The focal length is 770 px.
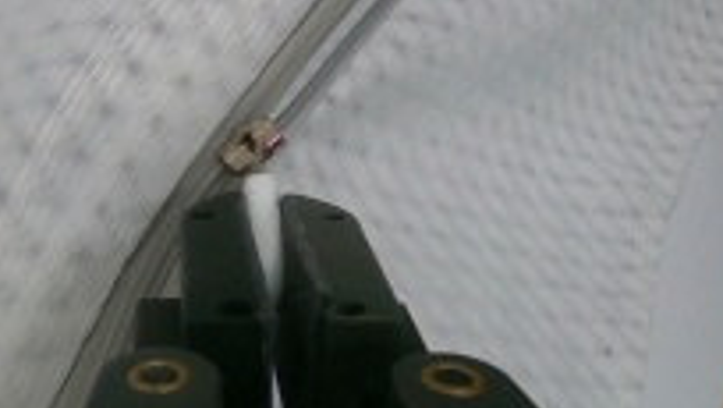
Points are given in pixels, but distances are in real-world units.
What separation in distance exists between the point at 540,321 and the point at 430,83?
0.06m

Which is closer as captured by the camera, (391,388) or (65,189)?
(391,388)

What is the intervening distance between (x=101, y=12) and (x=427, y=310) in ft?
0.29

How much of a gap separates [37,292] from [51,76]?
41mm

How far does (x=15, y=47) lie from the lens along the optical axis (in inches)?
5.36

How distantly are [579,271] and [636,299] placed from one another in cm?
1.5

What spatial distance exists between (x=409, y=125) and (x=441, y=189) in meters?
0.02

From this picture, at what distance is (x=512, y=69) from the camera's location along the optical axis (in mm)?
199

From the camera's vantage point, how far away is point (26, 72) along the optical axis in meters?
0.13

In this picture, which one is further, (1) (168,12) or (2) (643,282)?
(2) (643,282)

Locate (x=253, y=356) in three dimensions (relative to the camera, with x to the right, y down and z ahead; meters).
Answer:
(-0.012, 0.017, 0.082)

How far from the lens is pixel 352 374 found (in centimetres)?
8.1

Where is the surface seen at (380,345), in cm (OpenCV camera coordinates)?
(0.2, 1.5, 8.1)

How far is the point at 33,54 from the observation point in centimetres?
13.6

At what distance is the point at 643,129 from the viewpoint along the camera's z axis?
0.702 feet

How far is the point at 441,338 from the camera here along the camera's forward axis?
162 millimetres

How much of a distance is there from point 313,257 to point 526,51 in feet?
0.41

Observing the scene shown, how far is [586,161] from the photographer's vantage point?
7.95 inches

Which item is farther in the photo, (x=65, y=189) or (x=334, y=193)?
(x=334, y=193)

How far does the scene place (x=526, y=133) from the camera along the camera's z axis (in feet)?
0.64

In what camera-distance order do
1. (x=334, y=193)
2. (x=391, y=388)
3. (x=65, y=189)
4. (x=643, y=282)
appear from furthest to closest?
(x=643, y=282) > (x=334, y=193) > (x=65, y=189) > (x=391, y=388)

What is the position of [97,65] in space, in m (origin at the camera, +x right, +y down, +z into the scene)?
(-0.046, -0.024, 0.131)

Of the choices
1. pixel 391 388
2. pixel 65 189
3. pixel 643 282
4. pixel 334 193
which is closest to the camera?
pixel 391 388
